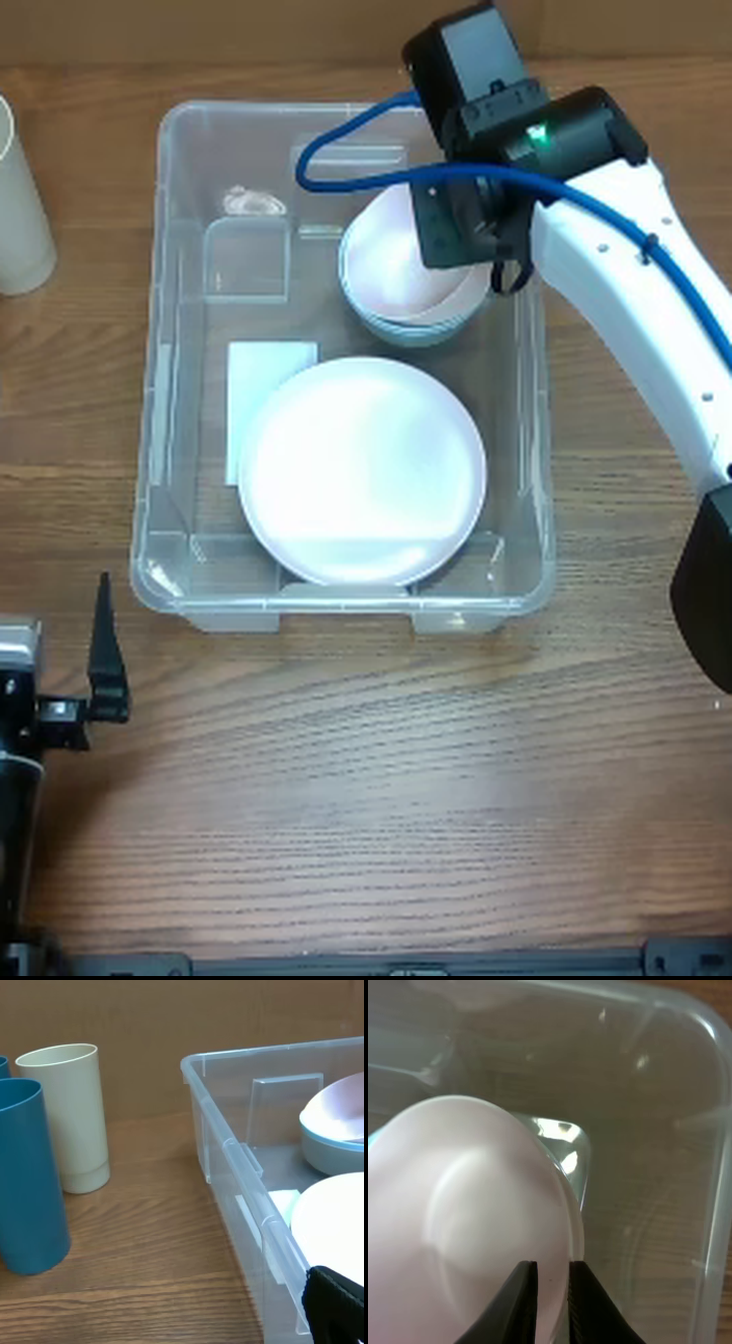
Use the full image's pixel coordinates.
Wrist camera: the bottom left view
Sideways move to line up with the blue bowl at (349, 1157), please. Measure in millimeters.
right 217 mm
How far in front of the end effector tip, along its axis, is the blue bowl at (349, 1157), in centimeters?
24.6 cm
